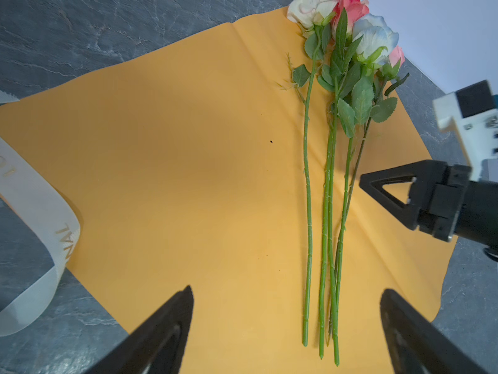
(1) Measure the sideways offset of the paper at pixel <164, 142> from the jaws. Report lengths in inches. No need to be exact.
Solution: Left 5 in
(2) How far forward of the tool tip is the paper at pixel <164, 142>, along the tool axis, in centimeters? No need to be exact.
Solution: 16 cm
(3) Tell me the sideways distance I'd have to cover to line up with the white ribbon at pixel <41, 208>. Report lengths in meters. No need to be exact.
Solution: Left 0.19 m
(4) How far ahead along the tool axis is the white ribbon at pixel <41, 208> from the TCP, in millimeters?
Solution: 85 mm
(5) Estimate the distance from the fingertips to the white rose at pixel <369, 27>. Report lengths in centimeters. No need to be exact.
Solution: 35 cm
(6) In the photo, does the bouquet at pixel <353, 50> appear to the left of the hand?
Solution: No
